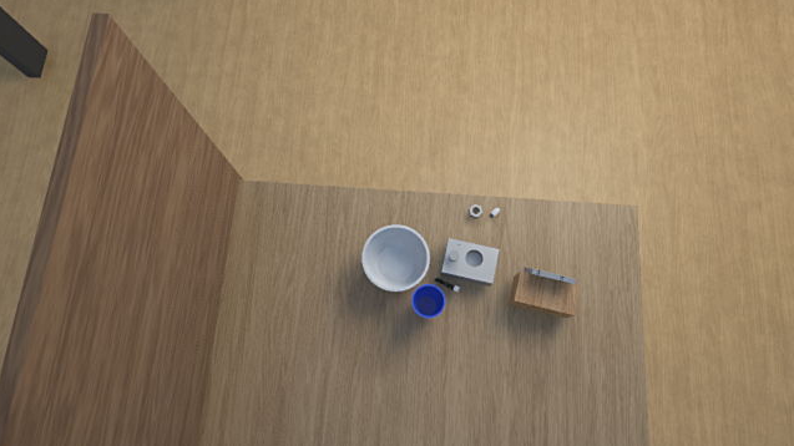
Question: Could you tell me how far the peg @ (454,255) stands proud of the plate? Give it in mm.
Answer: around 16 mm

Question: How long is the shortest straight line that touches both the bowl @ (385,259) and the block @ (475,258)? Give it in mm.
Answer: around 33 mm

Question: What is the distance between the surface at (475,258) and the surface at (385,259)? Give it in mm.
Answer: around 190 mm

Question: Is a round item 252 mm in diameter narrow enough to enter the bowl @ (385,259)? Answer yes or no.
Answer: no

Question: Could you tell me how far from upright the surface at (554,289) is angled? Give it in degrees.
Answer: around 90 degrees

